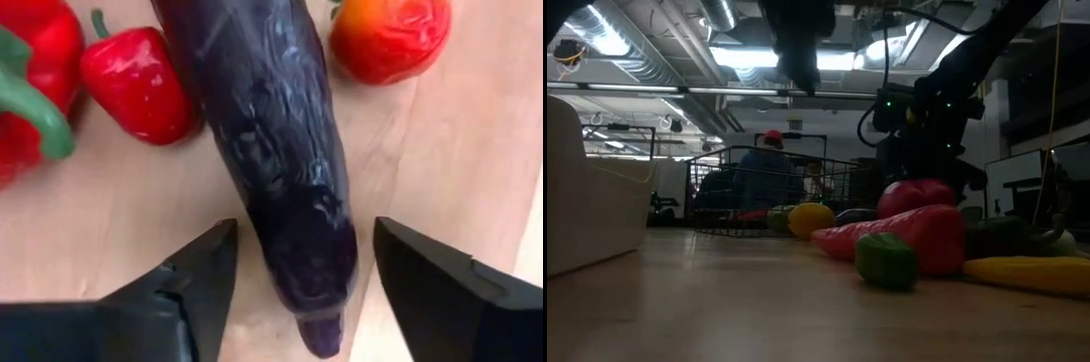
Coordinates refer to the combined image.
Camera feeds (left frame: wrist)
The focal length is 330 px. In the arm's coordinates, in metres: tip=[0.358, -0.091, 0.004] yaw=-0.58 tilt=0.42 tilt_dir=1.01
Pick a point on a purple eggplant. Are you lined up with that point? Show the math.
Purple eggplant: pixel (274, 141)
Where the gripper would land: (302, 236)
Gap right in the picture ≈ -0.009 m
Gap up in the picture ≈ 0.026 m
Picture right, in the arm's axes = (cos(yaw), sin(yaw)) = (cos(-0.58), sin(-0.58)) = (0.836, -0.548)
Picture up, in the arm's axes = (-sin(yaw), cos(yaw)) = (0.548, 0.836)
Move = gap right × picture right + gap up × picture up = -0.009 × (0.836, -0.548) + 0.026 × (0.548, 0.836) = (0.007, 0.027) m
New position = tip + move = (0.358, -0.091) + (0.007, 0.027) = (0.365, -0.064) m
Length of the move = √(0.007² + 0.027²) = 0.028 m
Lined up (within 0.02 m)? 0.028 ≥ 0.02, so no
